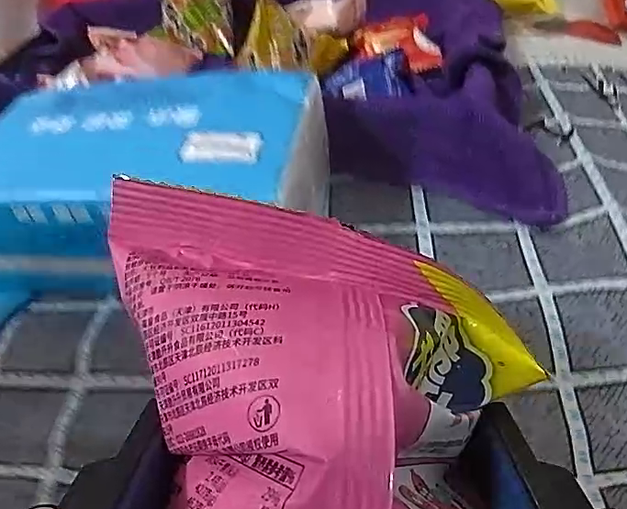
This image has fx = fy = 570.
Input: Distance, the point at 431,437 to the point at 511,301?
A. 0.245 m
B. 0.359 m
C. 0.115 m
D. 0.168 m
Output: C
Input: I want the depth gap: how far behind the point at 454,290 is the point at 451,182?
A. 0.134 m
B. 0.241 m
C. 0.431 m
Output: A
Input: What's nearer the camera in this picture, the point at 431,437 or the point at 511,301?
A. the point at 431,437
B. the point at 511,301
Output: A
